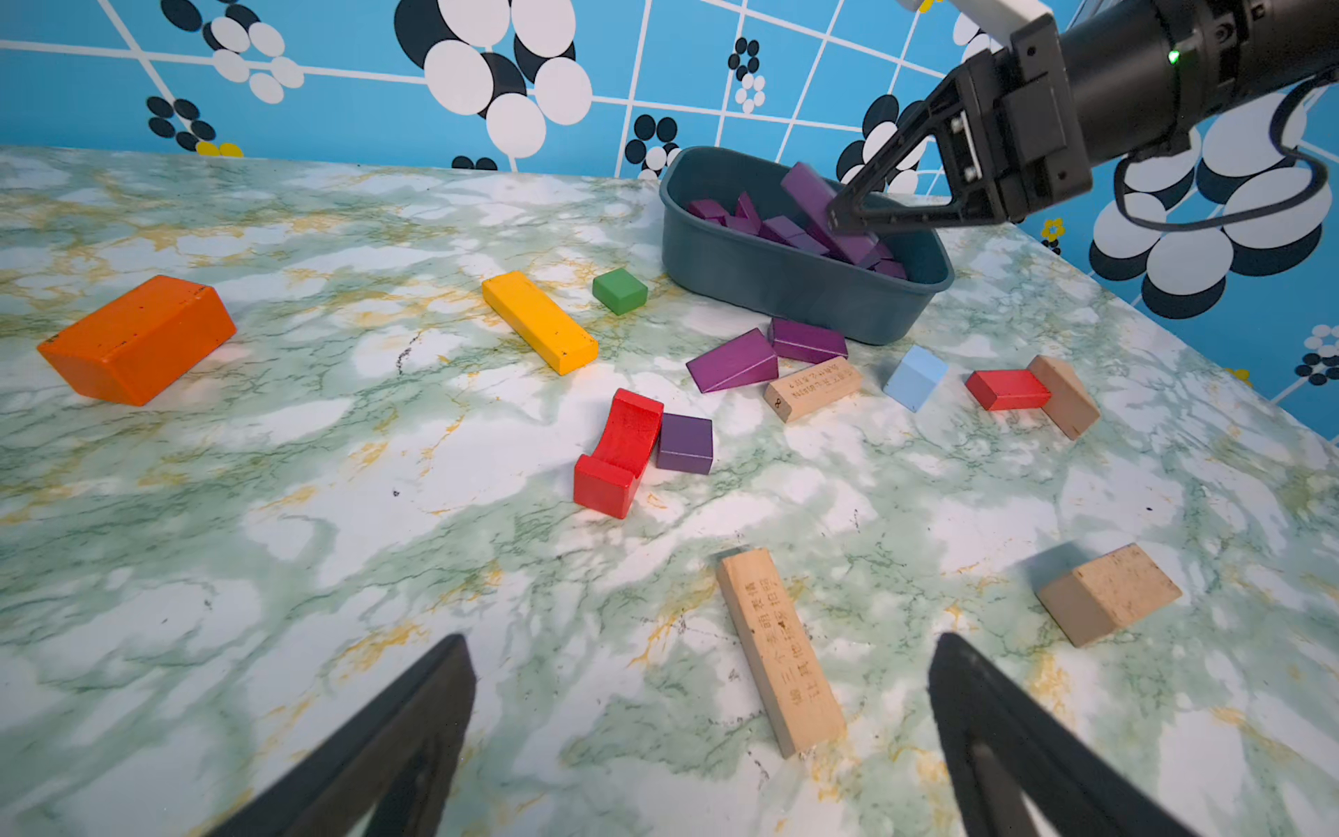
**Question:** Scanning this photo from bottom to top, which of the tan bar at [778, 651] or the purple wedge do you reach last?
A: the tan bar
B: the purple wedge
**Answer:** B

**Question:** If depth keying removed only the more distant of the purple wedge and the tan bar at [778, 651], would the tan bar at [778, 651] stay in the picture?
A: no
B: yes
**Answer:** B

